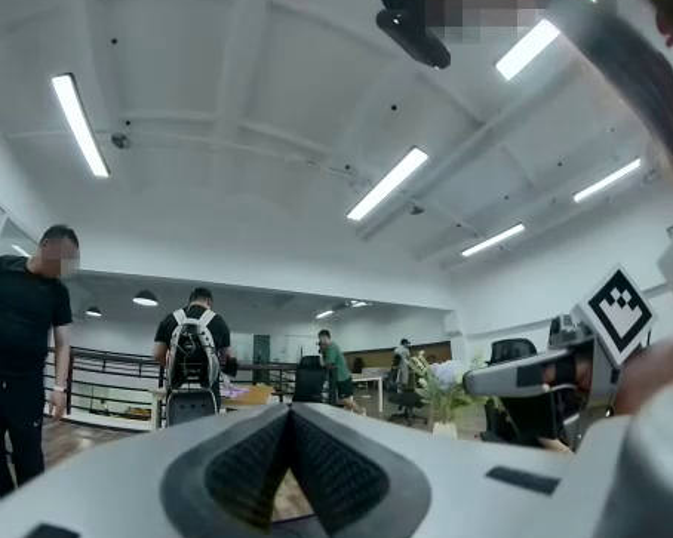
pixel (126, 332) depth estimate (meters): 3.41
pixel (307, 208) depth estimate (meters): 3.79
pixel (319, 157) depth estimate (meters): 2.93
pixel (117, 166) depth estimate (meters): 2.03
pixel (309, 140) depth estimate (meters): 2.68
